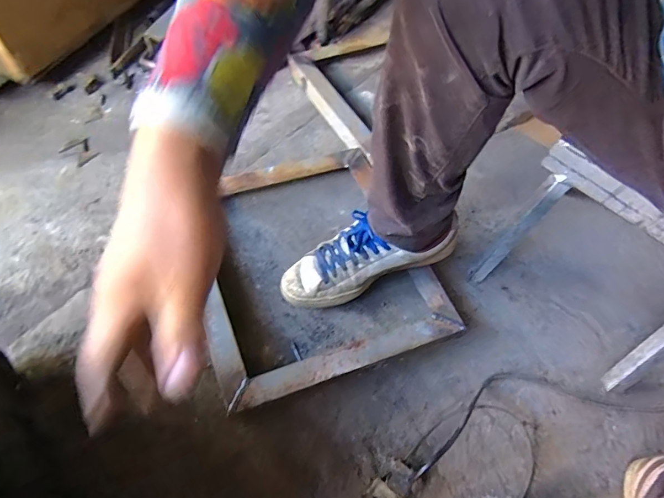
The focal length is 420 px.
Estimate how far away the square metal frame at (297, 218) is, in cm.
67.5
